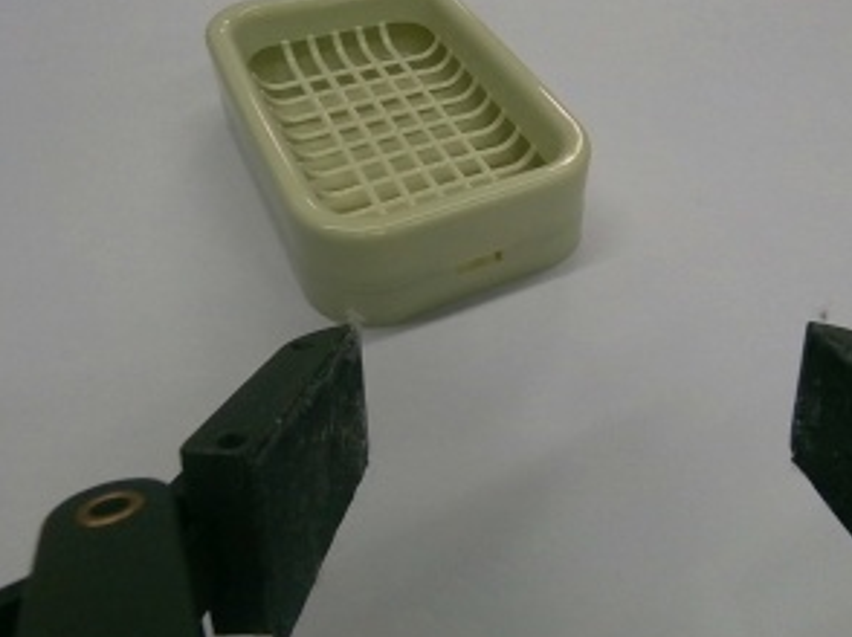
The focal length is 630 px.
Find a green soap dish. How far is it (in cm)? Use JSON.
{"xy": [410, 143], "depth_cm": 19.7}
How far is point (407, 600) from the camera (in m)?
0.13
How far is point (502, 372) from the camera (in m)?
0.16
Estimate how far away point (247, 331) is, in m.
0.16
